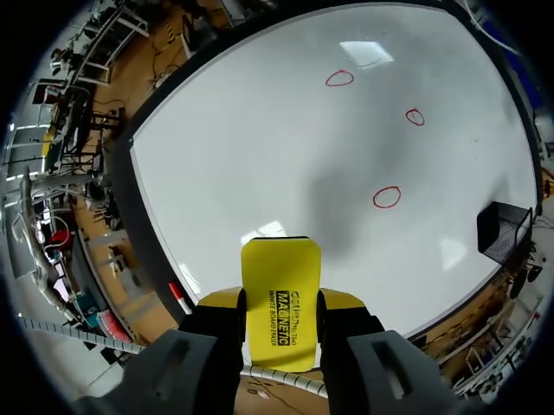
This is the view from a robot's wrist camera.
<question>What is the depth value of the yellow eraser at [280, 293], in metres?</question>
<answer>0.096 m.</answer>
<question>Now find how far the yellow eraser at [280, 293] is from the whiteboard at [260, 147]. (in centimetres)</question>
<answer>17.8 cm.</answer>
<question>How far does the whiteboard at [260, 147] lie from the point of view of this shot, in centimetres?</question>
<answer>21.8 cm.</answer>
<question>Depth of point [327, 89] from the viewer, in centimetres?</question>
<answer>18.7 cm.</answer>
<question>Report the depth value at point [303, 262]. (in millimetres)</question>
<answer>99 mm.</answer>
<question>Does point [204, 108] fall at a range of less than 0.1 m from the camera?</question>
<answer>No.</answer>
